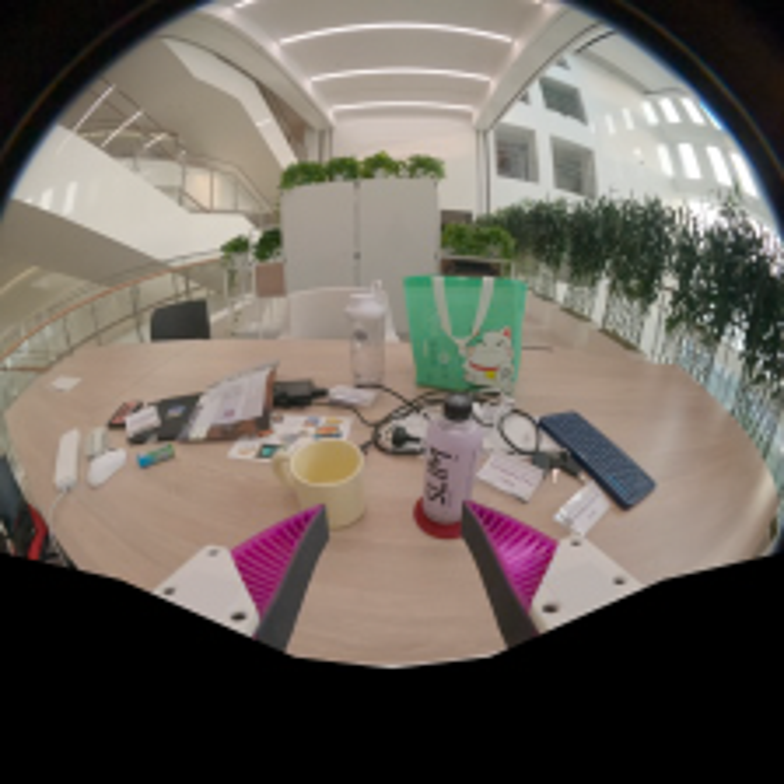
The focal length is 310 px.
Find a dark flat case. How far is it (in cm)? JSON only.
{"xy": [596, 460], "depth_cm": 44.8}
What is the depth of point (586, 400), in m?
0.670
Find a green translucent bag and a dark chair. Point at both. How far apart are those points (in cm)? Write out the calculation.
Green translucent bag: at (460, 334), depth ≈ 63.0 cm
Dark chair: at (180, 320), depth ≈ 146.9 cm
Offset across the image ≈ 145.6 cm
Depth offset = 146.9 − 63.0 = 83.9 cm
Total distance = √(offset across the image² + depth offset²) = √(145.6² + 83.9²) = 168.0 cm
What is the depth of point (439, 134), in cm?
400.2
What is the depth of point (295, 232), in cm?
251.9
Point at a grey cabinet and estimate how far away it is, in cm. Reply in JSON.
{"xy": [362, 236], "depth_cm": 251.1}
